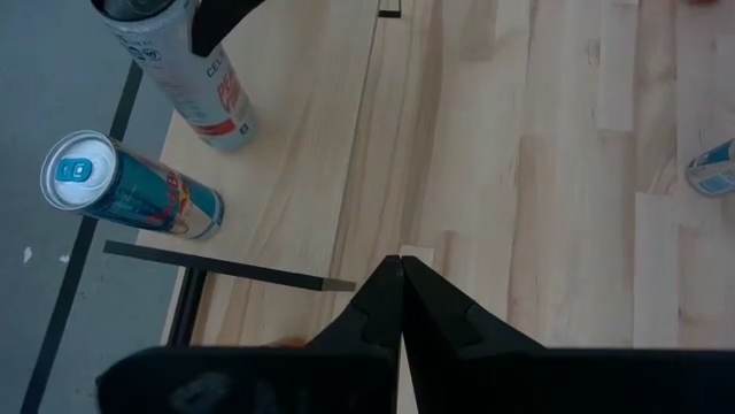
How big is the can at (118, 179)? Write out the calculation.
Physical span ≈ 13.4 cm
Edges: (44, 162), (223, 205)
Span in the image = sqrt((223 - 44)^2 + (205 - 162)^2) = 184 px
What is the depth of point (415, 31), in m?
0.540
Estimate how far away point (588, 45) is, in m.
0.501
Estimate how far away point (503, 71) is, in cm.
50.8
